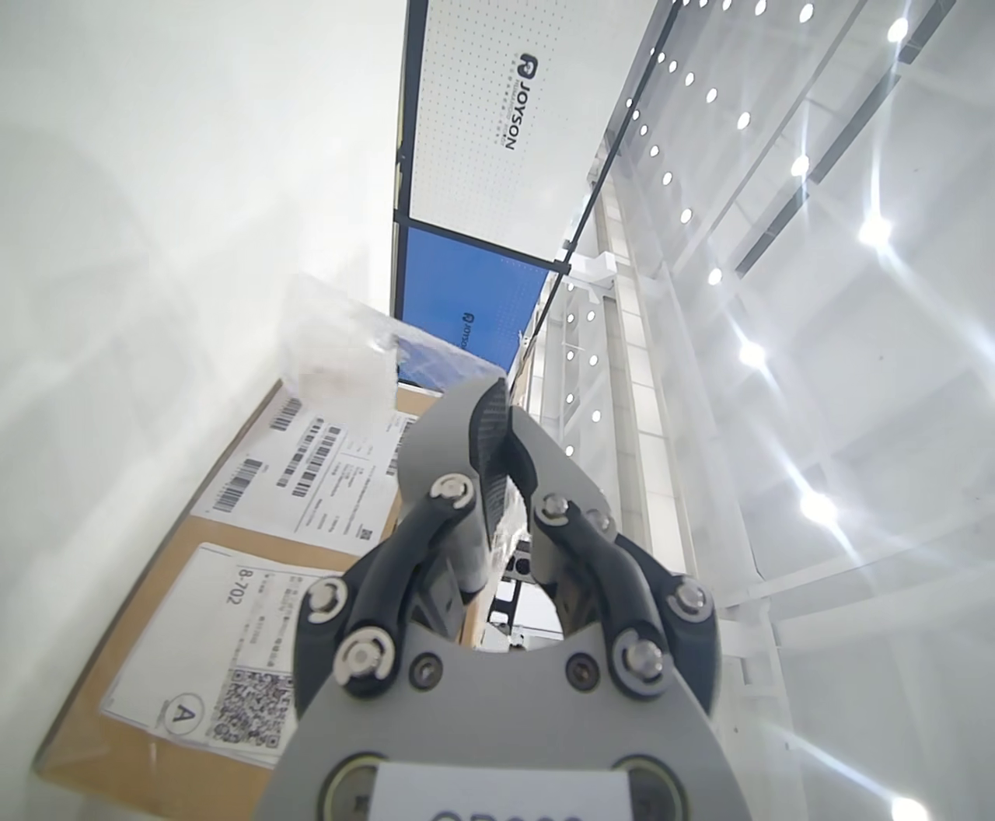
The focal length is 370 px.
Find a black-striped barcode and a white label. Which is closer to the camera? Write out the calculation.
Black-striped barcode: at (233, 491), depth ~ 19.3 cm
White label: at (409, 791), depth ~ 4.6 cm
Compare the depths: 4.6 < 19.3
Answer: white label
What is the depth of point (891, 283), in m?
3.400
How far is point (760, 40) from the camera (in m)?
4.601
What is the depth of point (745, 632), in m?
4.371
